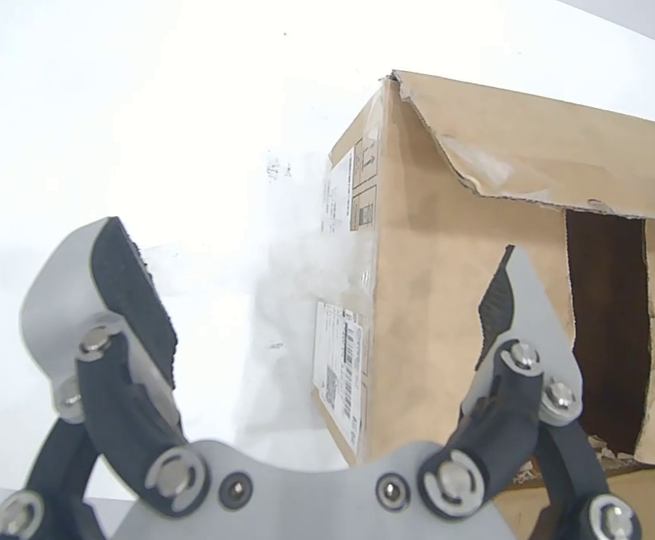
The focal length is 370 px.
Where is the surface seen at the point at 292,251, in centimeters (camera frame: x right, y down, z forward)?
(-3.3, -1.8, 35.3)

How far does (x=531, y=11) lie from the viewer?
1.312 ft

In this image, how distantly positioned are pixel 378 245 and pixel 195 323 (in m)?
0.212

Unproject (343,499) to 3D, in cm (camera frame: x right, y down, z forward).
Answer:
(0.2, 3.6, 6.1)

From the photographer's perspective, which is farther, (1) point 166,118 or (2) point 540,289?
(1) point 166,118

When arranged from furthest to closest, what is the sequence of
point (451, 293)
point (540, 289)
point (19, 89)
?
point (19, 89) → point (451, 293) → point (540, 289)

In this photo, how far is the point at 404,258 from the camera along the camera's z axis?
0.647ft

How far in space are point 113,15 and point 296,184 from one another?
9.11 inches

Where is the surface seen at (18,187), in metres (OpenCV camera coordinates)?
(-0.267, -0.070, 0.294)

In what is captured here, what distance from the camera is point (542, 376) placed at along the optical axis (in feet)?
0.262

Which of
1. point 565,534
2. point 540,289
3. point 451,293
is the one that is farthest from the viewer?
point 451,293

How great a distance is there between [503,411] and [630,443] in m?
0.309

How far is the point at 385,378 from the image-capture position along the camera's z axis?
7.78 inches

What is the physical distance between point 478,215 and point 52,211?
13.28 inches

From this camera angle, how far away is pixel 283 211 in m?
0.349

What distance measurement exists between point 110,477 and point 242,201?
270 mm

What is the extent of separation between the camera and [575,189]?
0.156 m

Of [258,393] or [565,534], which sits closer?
[565,534]

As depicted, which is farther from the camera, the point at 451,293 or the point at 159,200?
the point at 159,200

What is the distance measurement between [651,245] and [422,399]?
0.180 m

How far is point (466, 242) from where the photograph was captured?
0.201m

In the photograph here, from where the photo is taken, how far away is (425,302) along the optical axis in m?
0.198

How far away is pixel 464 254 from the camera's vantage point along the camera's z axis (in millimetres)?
201
